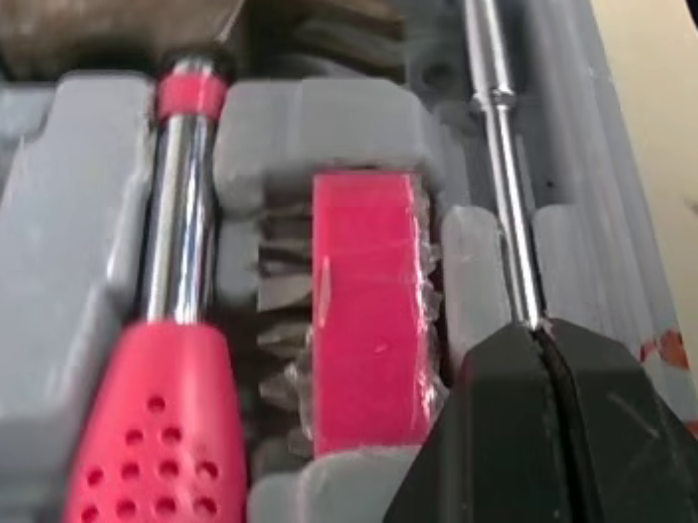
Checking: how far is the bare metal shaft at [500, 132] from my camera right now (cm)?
12.6 cm.
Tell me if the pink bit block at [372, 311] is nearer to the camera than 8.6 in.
Yes.
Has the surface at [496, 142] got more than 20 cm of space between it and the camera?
No.
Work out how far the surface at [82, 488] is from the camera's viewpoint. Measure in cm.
9.8 cm.
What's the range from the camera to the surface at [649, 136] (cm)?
14.3 cm.
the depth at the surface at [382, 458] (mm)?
97 mm.
